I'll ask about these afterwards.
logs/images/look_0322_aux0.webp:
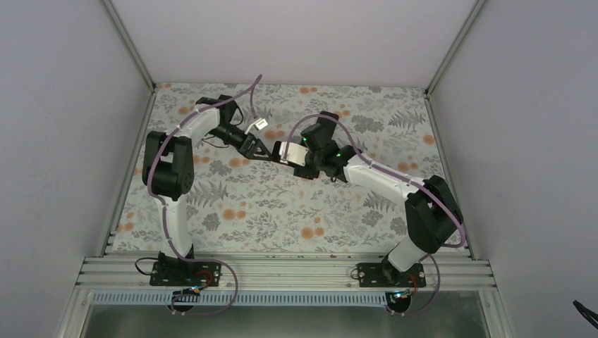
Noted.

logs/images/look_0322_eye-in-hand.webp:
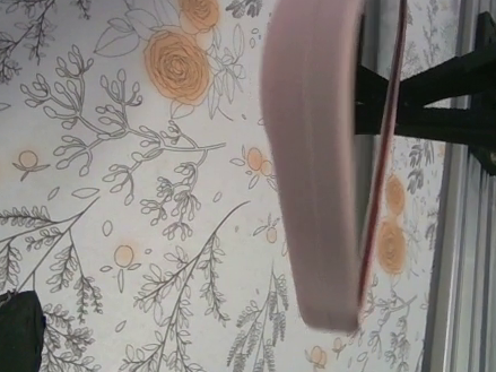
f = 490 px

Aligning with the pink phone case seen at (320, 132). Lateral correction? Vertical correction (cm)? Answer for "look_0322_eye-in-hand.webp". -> 1 centimeter right; 4 centimeters up.
